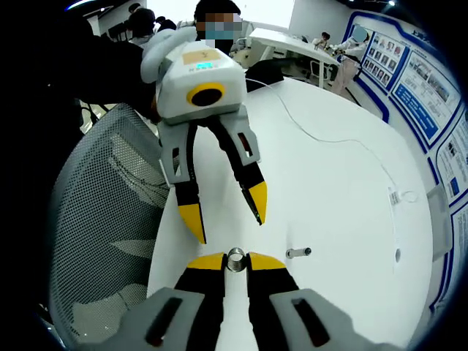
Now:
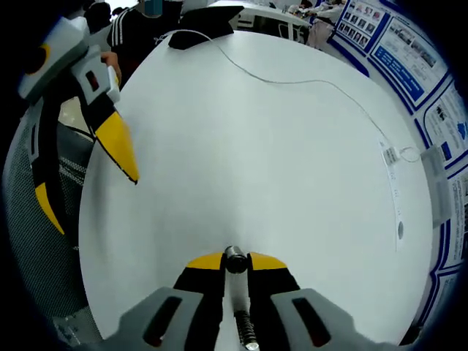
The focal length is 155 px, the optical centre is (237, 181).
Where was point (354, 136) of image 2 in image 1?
[368, 184]
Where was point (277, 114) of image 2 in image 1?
[321, 167]
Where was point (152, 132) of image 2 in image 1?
hidden
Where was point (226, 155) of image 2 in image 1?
[292, 193]
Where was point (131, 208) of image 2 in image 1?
[226, 220]
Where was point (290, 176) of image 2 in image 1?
[327, 210]
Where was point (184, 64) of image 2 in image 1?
[253, 110]
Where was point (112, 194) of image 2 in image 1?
[207, 208]
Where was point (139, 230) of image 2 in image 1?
[232, 236]
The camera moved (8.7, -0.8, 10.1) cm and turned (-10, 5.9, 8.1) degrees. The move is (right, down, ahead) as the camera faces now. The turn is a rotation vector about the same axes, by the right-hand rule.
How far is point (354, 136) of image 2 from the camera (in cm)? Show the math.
Same point in image 1: (368, 184)
Lens distortion: too large to triangulate
Depth ≈ 22.9 cm
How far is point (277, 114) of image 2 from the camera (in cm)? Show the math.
Same point in image 1: (321, 167)
Lens distortion: too large to triangulate
Depth ≈ 21.3 cm
